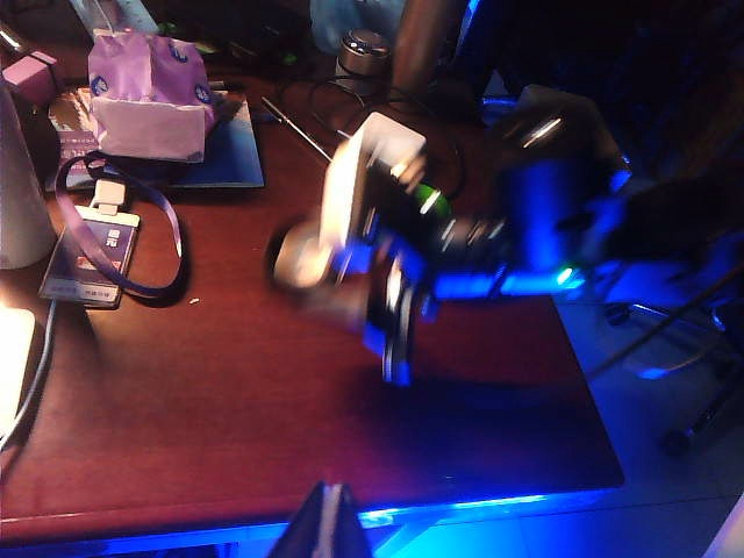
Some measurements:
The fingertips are 12.9 inches off the tabletop.
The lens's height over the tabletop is 16.7 inches.
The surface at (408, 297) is 5.9 inches above the tabletop.
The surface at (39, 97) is 0.8 inches above the tabletop.
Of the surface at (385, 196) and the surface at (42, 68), the surface at (385, 196) is higher.
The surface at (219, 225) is 0.0 inches above the tabletop.
